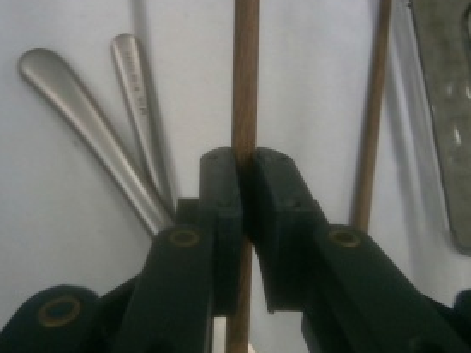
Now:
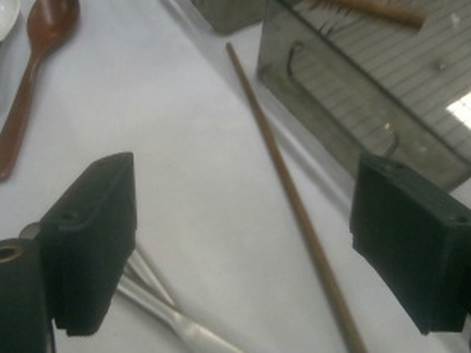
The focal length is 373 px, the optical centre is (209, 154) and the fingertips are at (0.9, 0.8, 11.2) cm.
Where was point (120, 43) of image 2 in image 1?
out of view
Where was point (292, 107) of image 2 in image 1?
[427, 51]
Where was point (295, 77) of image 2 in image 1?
[470, 26]
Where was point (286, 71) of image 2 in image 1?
[463, 5]
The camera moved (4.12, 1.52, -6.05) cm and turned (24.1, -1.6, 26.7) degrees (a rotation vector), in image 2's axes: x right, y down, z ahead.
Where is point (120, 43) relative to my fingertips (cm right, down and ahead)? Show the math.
Match in image 1: out of view, so can't triangulate
Depth by eye ≈ 30.2 cm
Right of the camera = (x - centre x) * depth / focal length = (120 - 209) * 30.2 / 373 = -7.2 cm
Down from the camera = (y - centre y) * depth / focal length = (43 - 154) * 30.2 / 373 = -9.0 cm
Offset = (right, down, depth) - fingertips = (-7.2, -9.0, 30.2) - (0.9, 0.8, 11.2) = (-8.1, -9.8, 19.0) cm
Would closing now pinch that exact spot? no
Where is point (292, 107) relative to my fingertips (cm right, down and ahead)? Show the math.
Match in image 1: (427, 51)
Lens distortion: small
Corrected for the turn = (427, 51) rotated by (-24.1, 1.6, -26.7) degrees = (393, 121)
Parallax in x = 393 - 292 = 101 px
Pixels from centre = 393 - 209 = 184 px
Depth = (focal length * move right - pixels from centre * move ahead) / parallax = (373 * 4.12 - 184 * (-6.05)) / 101 = (1536.76 - (-1113.2)) / 101 = 2649.96 / 101 = 26.2 cm
Right of the camera = (x - centre x) * depth / focal length = (292 - 209) * 26.2 / 373 = 5.8 cm
Down from the camera = (y - centre y) * depth / focal length = (107 - 154) * 26.2 / 373 = -3.3 cm
Offset = (right, down, depth) - fingertips = (5.8, -3.3, 26.2) - (0.9, 0.8, 11.2) = (4.9, -4.1, 15.0) cm
Would closing now pinch that exact spot? no
